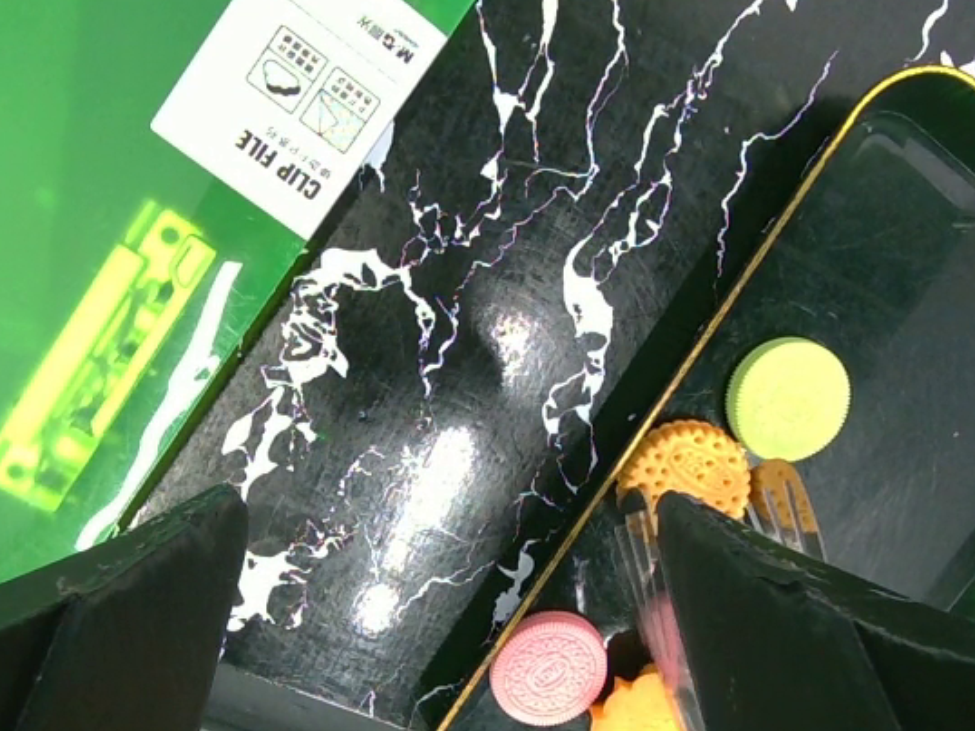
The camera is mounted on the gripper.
As pictured, are the gripper fingers to the right or the left of the black tray near 903,254?
left
To back off from the orange flower cookie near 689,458, should the gripper slide right or left?
left
in the photo, does the black tray near 903,254 have to go down or up to get to the orange flower cookie?
down
